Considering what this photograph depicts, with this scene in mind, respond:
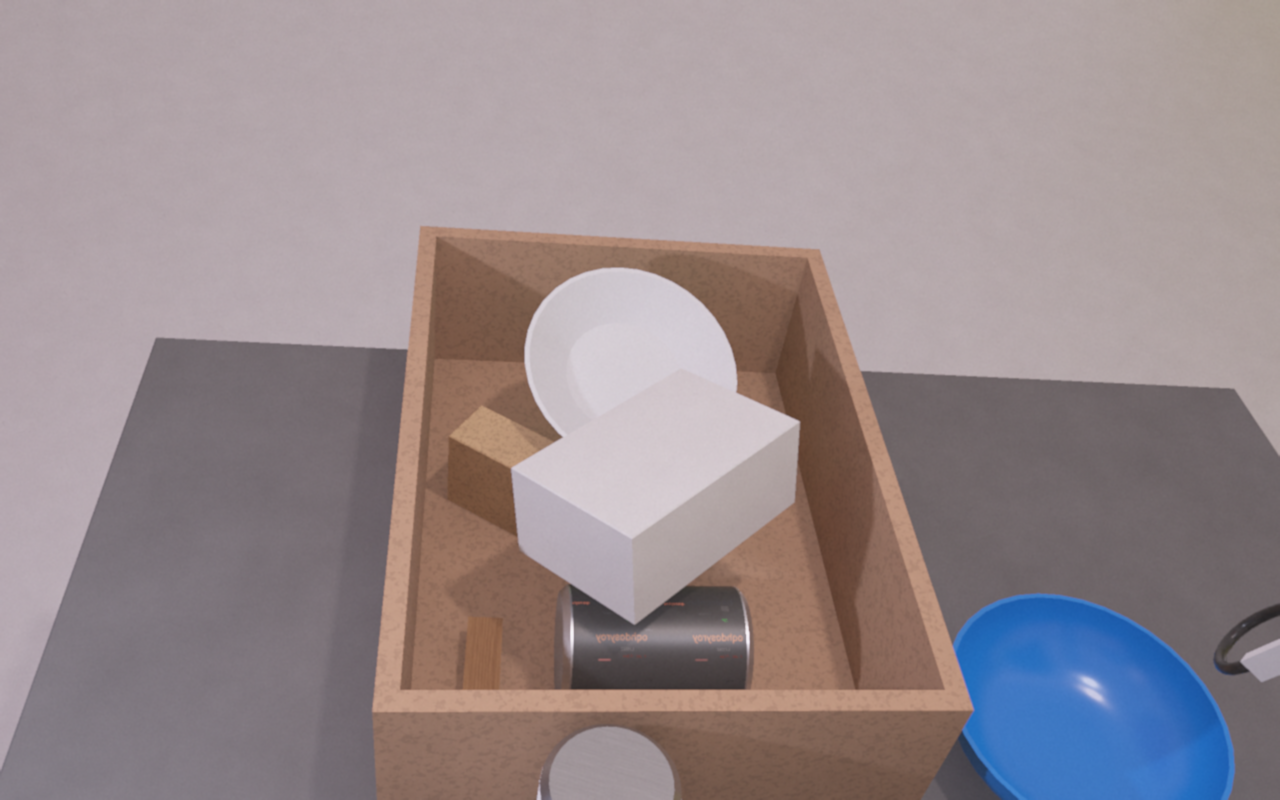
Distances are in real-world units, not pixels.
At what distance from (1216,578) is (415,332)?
0.60 m

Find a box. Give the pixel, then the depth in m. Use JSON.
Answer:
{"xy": [655, 491], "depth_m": 0.619}

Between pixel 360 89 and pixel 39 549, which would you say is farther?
pixel 360 89

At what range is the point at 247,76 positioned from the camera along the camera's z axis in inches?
94.96

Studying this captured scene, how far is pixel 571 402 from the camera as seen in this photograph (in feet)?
2.50

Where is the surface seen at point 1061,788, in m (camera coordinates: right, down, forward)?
(0.254, 0.234, 0.690)

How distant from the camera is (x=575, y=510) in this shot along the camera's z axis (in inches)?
24.14

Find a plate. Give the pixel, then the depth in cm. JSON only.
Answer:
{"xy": [618, 343], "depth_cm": 79.4}

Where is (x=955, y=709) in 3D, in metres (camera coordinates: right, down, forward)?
(0.161, 0.158, 0.583)

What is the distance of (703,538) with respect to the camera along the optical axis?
0.64 meters

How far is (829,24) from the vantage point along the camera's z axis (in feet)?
9.80

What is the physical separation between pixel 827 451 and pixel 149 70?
2083mm

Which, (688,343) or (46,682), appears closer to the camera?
(46,682)

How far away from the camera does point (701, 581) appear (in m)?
0.77

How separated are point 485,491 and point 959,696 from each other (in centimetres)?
33.5

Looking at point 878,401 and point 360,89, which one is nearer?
point 878,401

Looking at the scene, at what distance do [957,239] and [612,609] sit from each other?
185.0 centimetres

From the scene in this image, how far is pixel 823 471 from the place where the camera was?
806mm

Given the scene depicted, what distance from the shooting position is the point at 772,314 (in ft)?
2.95
